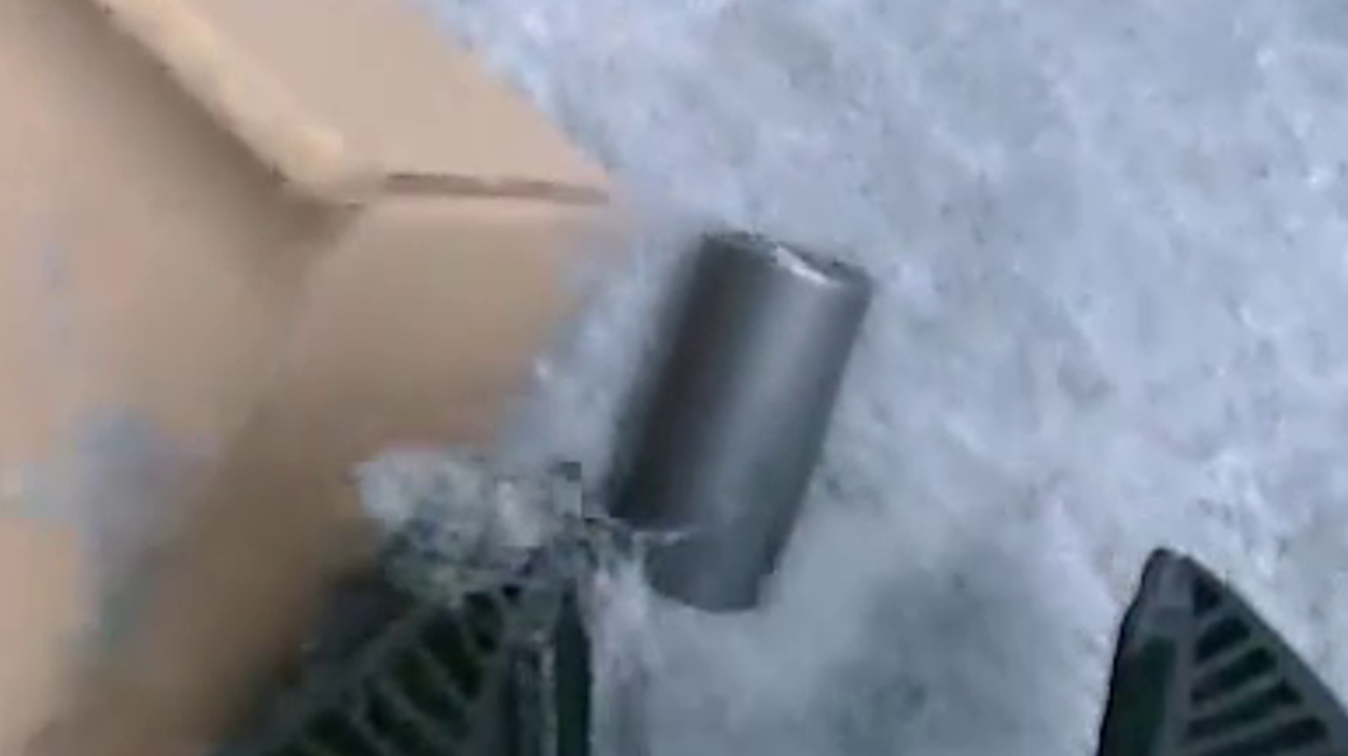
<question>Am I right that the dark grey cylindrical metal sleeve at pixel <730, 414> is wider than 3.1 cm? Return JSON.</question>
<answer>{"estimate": false}</answer>
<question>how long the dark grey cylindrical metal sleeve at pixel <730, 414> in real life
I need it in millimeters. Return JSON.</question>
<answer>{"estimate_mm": 35}</answer>
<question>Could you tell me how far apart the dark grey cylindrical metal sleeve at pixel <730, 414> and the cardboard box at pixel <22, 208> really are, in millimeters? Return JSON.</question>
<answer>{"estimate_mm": 105}</answer>
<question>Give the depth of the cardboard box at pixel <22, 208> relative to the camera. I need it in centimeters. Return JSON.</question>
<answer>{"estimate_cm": 19.9}</answer>
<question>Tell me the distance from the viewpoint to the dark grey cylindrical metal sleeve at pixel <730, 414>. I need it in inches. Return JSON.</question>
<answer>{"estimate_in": 5.7}</answer>
